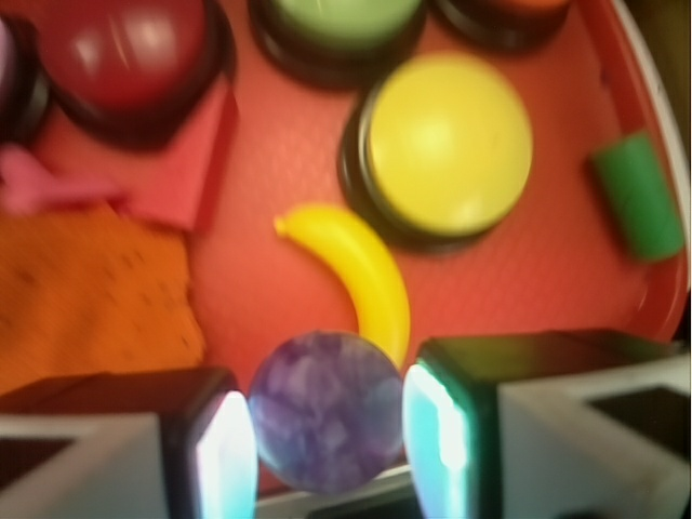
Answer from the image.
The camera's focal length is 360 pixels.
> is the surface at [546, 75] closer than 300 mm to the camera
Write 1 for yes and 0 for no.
1
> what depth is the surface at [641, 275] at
About 18.8 cm.
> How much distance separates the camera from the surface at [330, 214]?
About 16.0 cm.
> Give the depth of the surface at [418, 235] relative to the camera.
Somewhere near 15.5 cm.
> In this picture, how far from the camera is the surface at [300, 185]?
About 16.9 cm from the camera.
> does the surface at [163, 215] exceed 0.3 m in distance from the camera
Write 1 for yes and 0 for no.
0
